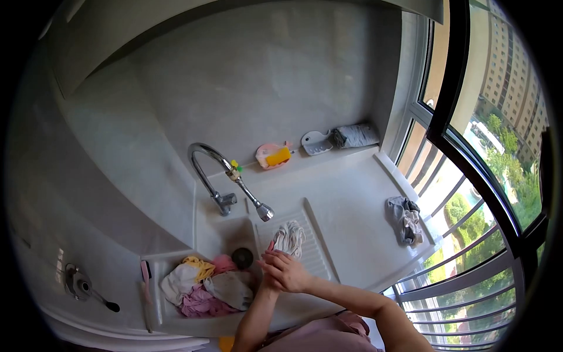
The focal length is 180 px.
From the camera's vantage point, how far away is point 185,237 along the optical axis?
0.555 metres

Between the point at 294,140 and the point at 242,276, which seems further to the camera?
the point at 294,140

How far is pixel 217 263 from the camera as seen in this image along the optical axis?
669 mm

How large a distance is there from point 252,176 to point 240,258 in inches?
16.26

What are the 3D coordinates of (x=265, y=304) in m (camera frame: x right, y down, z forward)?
(-0.032, 0.353, 0.391)

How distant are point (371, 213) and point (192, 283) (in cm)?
73.3

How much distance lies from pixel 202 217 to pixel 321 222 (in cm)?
48.7

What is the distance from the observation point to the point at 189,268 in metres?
0.557

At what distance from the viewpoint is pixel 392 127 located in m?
0.688

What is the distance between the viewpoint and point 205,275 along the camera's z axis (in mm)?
595

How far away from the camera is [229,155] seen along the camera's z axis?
2.439ft

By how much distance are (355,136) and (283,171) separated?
37.0cm

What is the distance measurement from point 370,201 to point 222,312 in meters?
0.719

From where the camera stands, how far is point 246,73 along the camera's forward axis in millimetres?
704

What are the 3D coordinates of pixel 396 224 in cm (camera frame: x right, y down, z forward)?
(44.3, 19.0, 54.6)

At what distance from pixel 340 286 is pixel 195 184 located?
719mm

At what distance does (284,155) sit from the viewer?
0.776 metres

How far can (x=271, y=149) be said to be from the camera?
2.561ft

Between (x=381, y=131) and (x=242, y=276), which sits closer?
(x=242, y=276)

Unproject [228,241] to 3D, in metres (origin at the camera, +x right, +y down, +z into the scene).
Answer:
(-0.246, 0.340, 0.841)
